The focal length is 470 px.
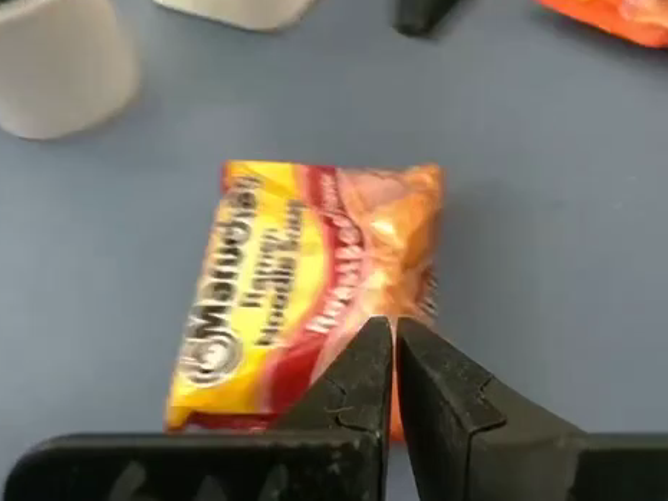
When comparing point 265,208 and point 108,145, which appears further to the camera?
point 108,145

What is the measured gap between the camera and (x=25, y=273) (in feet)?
0.779

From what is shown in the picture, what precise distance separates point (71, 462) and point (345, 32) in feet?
1.089

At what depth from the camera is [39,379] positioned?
206 millimetres

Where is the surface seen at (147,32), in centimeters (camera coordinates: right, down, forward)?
(-13.5, -15.8, 34.1)

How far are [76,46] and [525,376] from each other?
281 mm

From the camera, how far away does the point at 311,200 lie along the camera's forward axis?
0.205m

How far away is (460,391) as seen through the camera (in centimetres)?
6.8

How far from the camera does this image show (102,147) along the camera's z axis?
0.922ft

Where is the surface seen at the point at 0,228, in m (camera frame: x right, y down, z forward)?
(-0.179, -0.012, 0.254)

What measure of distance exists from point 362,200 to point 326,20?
0.629 ft

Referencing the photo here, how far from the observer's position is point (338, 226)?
0.193m

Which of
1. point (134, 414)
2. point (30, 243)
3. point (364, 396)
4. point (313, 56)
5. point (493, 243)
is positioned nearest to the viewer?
point (364, 396)

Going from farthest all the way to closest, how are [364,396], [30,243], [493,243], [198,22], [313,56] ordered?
[198,22] → [313,56] → [30,243] → [493,243] → [364,396]

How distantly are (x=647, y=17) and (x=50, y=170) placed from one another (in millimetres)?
366

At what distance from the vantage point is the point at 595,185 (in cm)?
23.6

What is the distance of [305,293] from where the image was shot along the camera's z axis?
176 millimetres

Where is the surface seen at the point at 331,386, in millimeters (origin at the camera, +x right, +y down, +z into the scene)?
(0, 21, 71)

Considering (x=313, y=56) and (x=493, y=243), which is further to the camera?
(x=313, y=56)

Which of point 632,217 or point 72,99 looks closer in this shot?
point 632,217

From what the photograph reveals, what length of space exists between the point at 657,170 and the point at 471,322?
0.447 ft

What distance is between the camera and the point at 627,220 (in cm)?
22.3

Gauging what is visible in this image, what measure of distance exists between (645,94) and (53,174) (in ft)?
1.144
